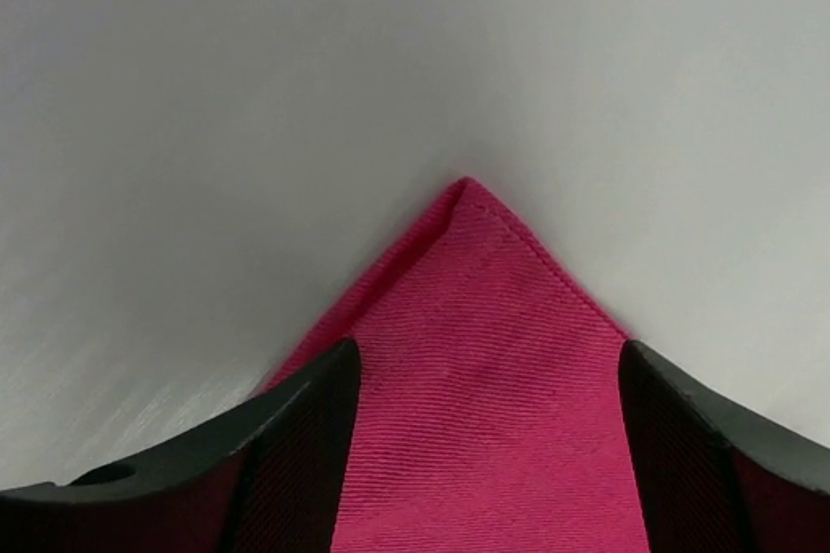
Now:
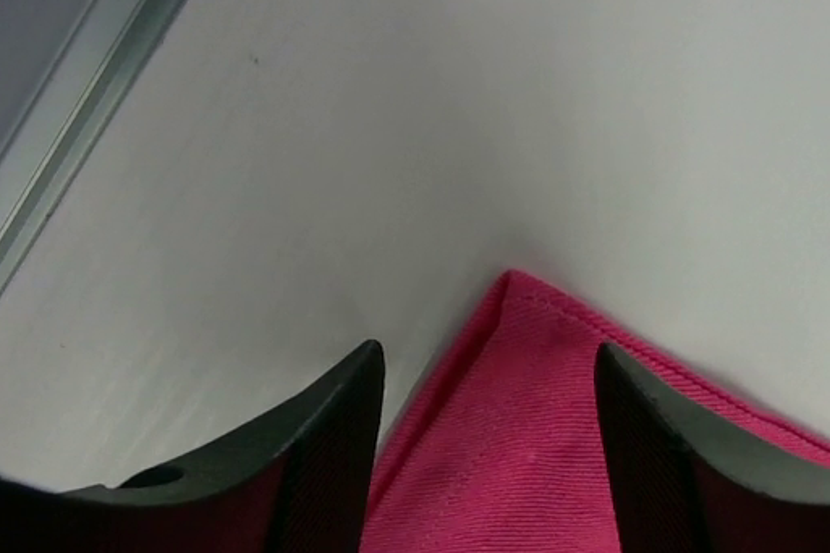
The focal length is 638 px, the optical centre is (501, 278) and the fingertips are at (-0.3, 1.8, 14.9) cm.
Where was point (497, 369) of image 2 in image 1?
[437, 273]
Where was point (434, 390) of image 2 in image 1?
[369, 284]
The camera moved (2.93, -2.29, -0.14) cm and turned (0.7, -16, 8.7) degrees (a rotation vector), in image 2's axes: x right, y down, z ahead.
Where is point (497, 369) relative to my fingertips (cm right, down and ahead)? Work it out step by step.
Same point in image 1: (437, 273)
Lens distortion: small
With the camera's turn undone = (437, 273) rotated by (-0.7, 16, -8.7) degrees = (617, 277)
Disparity in x = 617 - 497 = 120 px
Pixels from centre = 617 - 501 = 116 px
Depth = (focal length * move right - pixels from centre * move ahead) / disparity = (638 * 2.93 - 116 * (-0.14)) / 120 = (1869.34 - (-16.24)) / 120 = 1885.58 / 120 = 15.7 cm
Right of the camera = (x - centre x) * depth / focal length = (497 - 501) * 15.7 / 638 = -0.1 cm
Down from the camera = (y - centre y) * depth / focal length = (369 - 278) * 15.7 / 638 = 2.2 cm
From the fingertips = (right, down, depth) - fingertips = (-0.1, 2.2, 15.7) - (-0.3, 1.8, 14.9) = (0.2, 0.4, 0.8) cm
Is that point where the fingertips would close? yes
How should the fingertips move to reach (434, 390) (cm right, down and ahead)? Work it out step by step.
Same point in image 1: (369, 284)
Lens distortion: small
With the camera's turn undone = (369, 284) rotated by (-0.7, 16, -8.7) degrees = (551, 298)
Disparity in x = 551 - 434 = 117 px
Pixels from centre = 551 - 501 = 50 px
Depth = (focal length * move right - pixels from centre * move ahead) / disparity = (638 * 2.93 - 50 * (-0.14)) / 117 = (1869.34 - (-7)) / 117 = 1876.34 / 117 = 16.0 cm
Right of the camera = (x - centre x) * depth / focal length = (434 - 501) * 16.0 / 638 = -1.7 cm
Down from the camera = (y - centre y) * depth / focal length = (390 - 278) * 16.0 / 638 = 2.8 cm
From the fingertips = (right, down, depth) - fingertips = (-1.7, 2.8, 16.0) - (-0.3, 1.8, 14.9) = (-1.4, 1.0, 1.1) cm
Is that point where the fingertips would close? maybe
